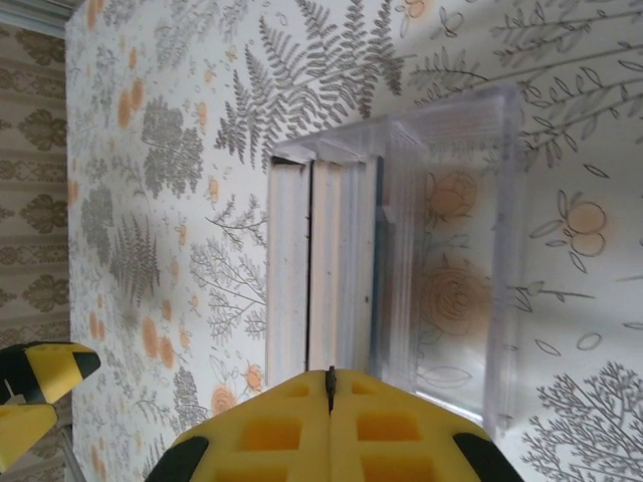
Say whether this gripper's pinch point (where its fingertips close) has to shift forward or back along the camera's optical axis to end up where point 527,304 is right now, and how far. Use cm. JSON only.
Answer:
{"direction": "forward", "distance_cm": 3.7}

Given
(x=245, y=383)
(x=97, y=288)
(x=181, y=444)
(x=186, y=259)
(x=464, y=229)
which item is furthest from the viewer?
(x=97, y=288)

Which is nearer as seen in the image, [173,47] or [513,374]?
[513,374]

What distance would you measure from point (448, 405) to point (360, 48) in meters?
0.16

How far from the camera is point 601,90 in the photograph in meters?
0.11

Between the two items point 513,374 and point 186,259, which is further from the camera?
point 186,259

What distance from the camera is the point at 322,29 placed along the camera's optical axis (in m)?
0.20

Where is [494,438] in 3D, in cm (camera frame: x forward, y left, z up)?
(14.0, -6.2, -7.2)

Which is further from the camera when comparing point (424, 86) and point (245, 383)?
point (245, 383)

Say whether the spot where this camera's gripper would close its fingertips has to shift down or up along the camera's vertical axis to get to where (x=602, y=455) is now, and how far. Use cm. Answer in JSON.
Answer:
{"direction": "down", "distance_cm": 2.9}

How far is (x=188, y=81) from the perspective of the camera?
30.2 centimetres

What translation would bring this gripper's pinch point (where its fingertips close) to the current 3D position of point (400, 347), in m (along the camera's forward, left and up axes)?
(0.071, -0.031, -0.009)

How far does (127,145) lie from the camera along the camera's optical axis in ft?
1.34

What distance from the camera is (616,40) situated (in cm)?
11.0

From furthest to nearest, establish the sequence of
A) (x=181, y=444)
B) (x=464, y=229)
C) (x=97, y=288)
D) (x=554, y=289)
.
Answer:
(x=97, y=288) → (x=464, y=229) → (x=554, y=289) → (x=181, y=444)

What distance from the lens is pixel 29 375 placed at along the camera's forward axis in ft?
1.16

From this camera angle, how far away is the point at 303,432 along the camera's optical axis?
65mm

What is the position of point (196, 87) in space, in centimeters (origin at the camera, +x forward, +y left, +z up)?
(29.3, 9.6, 11.5)

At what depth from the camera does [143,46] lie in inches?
14.49

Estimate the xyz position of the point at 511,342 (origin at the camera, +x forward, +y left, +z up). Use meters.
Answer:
(0.135, -0.065, -0.035)

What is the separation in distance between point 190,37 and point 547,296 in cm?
30.0

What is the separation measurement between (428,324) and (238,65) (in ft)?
0.65

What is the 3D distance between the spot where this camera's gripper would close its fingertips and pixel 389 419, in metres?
0.03

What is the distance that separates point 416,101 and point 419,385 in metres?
0.12

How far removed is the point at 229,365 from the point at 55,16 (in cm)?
66.9

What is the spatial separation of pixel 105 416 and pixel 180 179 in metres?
0.39

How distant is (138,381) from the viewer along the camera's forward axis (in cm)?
41.6
